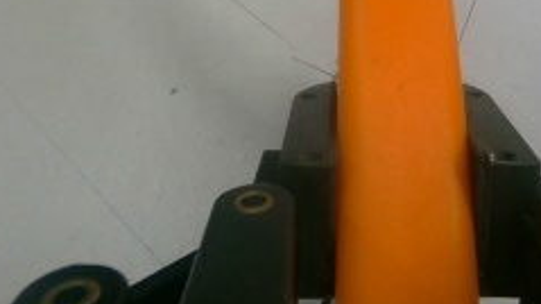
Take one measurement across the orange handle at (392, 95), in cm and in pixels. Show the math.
Actual span ~ 2.2 cm
Opposite edges: (340, 95), (460, 95)
Apparent span = 460 - 340 = 120 px
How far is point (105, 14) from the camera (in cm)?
21.3
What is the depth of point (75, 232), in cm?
16.8
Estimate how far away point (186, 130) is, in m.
0.188
